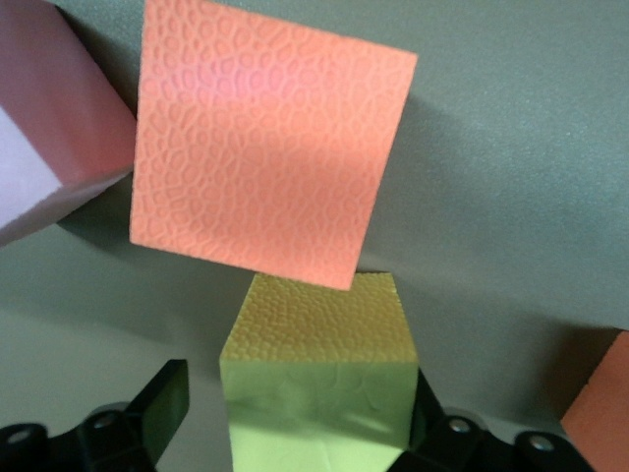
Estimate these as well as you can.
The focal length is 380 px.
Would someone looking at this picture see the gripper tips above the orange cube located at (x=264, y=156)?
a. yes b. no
b
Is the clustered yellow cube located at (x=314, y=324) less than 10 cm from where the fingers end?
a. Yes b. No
a
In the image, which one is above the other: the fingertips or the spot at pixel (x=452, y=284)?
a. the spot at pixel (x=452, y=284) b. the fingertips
a
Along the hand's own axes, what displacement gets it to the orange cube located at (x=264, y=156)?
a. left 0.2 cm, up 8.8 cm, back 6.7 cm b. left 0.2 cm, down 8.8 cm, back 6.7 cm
a
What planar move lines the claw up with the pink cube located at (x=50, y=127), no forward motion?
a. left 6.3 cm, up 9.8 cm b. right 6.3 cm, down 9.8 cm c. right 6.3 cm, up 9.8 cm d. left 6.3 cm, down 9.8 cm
a
